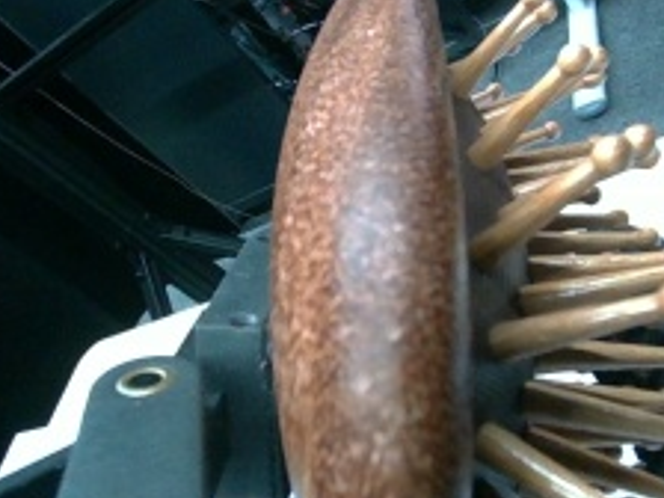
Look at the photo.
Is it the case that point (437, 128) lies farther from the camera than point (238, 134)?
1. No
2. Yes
1.
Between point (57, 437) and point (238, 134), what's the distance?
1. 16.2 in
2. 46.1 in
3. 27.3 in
2.
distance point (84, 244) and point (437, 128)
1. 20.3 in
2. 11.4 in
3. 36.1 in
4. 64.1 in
4.
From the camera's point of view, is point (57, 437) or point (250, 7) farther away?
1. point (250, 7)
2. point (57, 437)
1.
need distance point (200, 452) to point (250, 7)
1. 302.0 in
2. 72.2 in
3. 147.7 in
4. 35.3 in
2.
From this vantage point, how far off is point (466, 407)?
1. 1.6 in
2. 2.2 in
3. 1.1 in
2.
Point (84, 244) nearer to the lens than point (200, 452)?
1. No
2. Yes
1.
